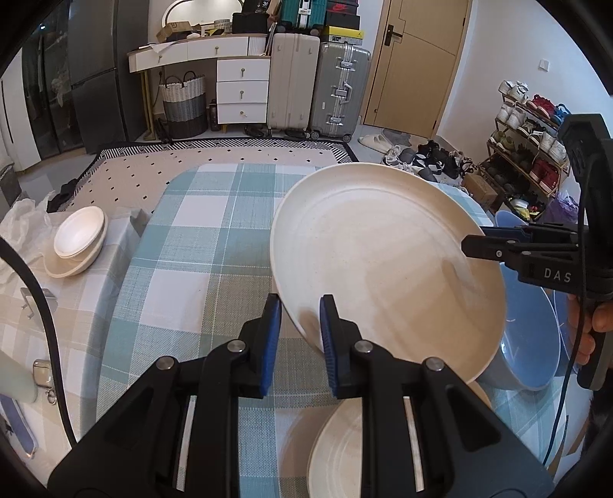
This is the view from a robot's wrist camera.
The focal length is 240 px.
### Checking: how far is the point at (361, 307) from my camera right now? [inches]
Its depth is about 6.5 in.

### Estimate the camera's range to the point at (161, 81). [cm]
It's about 163.7 cm away.

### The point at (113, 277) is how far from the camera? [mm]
I'd say 414 mm.

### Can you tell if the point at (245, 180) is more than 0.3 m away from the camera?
Yes

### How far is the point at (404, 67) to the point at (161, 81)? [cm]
approx 271.8 cm

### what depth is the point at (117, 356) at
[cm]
Around 20.5 cm.

